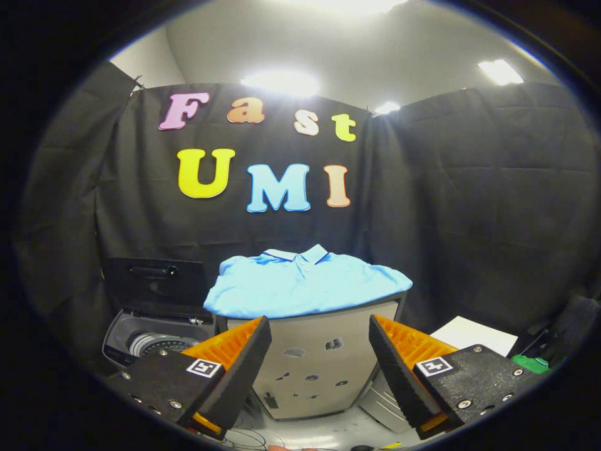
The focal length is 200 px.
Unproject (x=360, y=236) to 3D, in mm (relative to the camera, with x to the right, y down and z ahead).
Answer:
(390, 80, 1286)

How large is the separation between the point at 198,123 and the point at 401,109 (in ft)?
4.18

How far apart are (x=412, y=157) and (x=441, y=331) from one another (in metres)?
1.04

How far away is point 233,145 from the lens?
39.70 inches

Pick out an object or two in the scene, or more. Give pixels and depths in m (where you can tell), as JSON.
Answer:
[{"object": "light blue polo shirt", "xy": [306, 285], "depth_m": 0.361}, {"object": "white sheet", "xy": [472, 333], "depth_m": 0.430}, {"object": "grey cabinet", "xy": [312, 369], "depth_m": 0.354}, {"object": "small top-loading washing machine", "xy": [153, 335]}]

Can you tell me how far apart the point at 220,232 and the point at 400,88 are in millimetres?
1772

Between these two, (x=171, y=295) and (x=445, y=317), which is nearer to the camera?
(x=171, y=295)

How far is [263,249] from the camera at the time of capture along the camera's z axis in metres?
1.08

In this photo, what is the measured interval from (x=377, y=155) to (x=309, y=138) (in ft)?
1.56

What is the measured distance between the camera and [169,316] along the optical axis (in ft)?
1.70

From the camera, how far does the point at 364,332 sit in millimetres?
357

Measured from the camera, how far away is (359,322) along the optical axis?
34.5 centimetres

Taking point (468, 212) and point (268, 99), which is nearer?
point (468, 212)

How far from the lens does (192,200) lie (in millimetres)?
948

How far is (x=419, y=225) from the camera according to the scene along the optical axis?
96.5 centimetres

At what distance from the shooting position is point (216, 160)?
0.98 metres

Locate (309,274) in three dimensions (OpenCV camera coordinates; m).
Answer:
(0.018, 0.116, 0.417)

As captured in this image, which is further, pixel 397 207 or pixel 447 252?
pixel 397 207
